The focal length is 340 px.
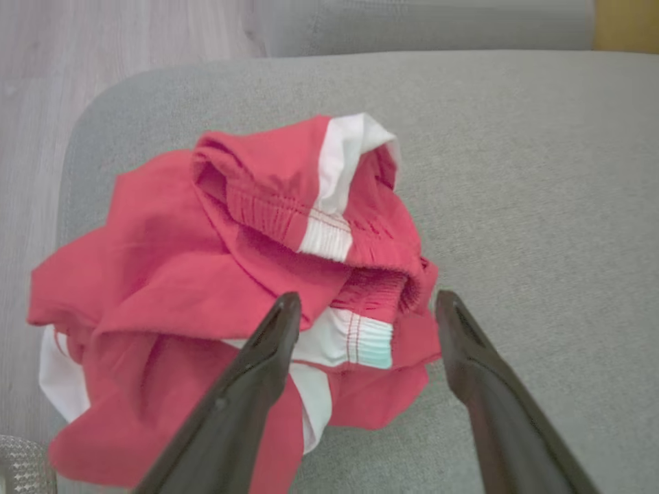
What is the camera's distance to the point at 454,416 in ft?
0.783

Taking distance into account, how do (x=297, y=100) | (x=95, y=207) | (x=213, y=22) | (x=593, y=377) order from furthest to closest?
(x=213, y=22) > (x=297, y=100) > (x=95, y=207) > (x=593, y=377)

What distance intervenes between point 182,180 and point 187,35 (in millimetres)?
1040

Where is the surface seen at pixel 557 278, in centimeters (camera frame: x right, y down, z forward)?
(21.1, 3.0, 29.9)

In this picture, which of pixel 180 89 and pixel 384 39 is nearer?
pixel 180 89

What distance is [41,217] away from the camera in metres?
0.687

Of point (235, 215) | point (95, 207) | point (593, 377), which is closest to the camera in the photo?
point (235, 215)

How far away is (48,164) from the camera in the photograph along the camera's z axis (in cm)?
74.6

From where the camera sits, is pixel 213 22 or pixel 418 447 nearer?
pixel 418 447

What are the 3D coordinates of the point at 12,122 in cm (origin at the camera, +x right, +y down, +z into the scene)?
(-68.0, -26.8, 78.8)

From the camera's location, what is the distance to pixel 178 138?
34.3cm

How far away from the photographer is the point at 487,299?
27.9 centimetres

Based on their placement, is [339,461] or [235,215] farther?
[339,461]

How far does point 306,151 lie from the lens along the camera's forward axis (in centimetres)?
16.6

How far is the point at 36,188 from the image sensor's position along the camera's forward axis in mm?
716

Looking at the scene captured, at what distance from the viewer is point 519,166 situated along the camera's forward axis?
0.362 m

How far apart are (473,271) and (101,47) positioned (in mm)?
1101

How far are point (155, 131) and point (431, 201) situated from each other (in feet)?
0.906

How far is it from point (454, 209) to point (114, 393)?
0.936ft

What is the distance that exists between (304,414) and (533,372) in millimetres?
197

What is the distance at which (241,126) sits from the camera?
1.173 feet

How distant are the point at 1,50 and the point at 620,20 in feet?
4.506

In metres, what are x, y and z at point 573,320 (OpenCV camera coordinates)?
(0.215, 0.066, 0.283)
